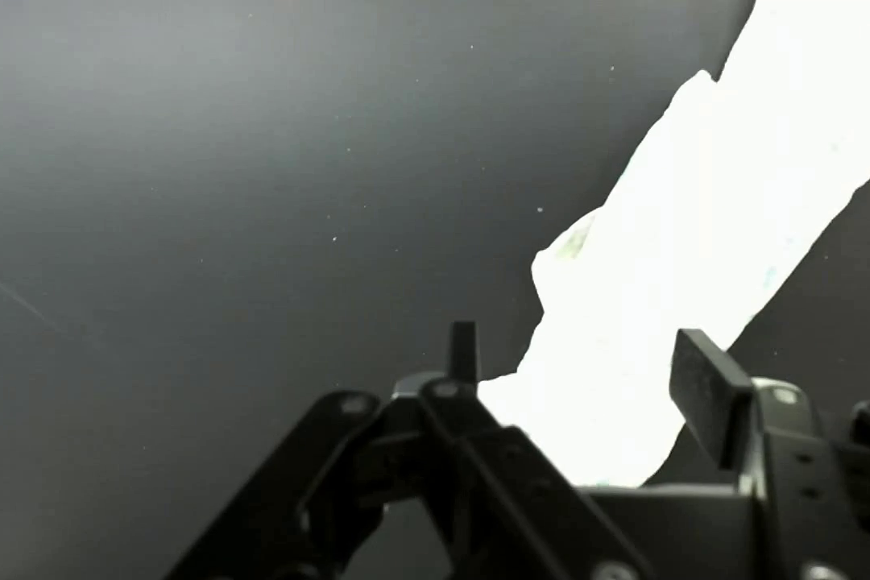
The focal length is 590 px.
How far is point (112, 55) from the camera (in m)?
0.346
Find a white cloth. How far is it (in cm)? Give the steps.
Location: (769, 139)
Endpoints: (635, 153), (793, 269)
Apparent size = √((793 − 635)² + (269 − 153)²) = 196 px
Real size ≈ 9.2 cm
Distance from the camera = focal length × real size ÷ apparent size = 590 × 9.2 ÷ 196 = 27.7 cm
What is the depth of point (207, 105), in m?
0.341
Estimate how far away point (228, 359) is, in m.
0.398
